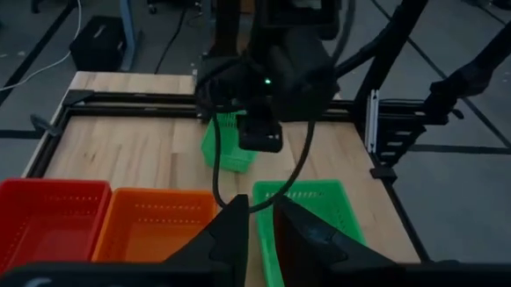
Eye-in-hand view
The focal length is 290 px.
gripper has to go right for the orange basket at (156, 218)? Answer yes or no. No
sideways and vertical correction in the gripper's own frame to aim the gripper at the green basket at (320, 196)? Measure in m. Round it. You'd move 0.09 meters right and 0.11 meters down.
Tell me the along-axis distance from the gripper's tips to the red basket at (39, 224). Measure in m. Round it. 0.19 meters more.
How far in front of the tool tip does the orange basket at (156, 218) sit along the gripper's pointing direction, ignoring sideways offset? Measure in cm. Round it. 20 centimeters from the fingertips.
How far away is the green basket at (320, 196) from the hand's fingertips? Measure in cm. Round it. The green basket at (320, 196) is 28 centimeters away.
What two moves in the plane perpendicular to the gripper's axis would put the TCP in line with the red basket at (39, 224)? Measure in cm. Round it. Shift 25 centimeters left and 13 centimeters down.
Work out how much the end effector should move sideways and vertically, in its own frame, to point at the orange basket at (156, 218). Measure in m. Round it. You'd move 0.11 meters left and 0.13 meters down.
